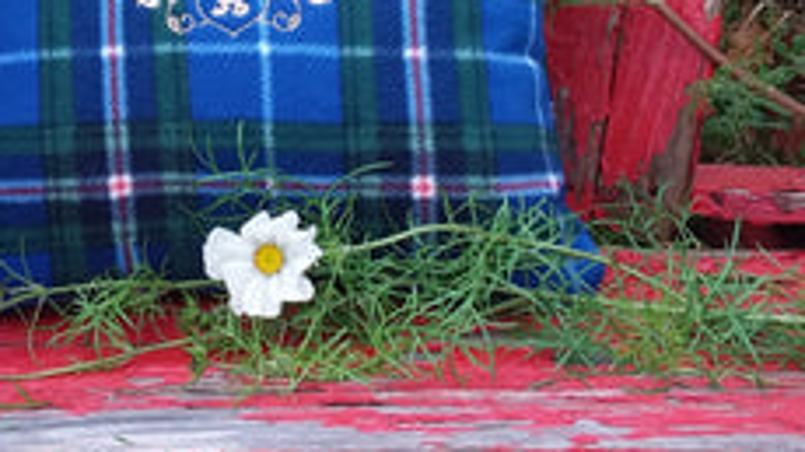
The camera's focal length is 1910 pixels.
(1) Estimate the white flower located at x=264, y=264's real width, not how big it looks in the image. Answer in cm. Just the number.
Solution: 6.7
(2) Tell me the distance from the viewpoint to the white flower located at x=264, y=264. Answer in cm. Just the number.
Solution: 111.4
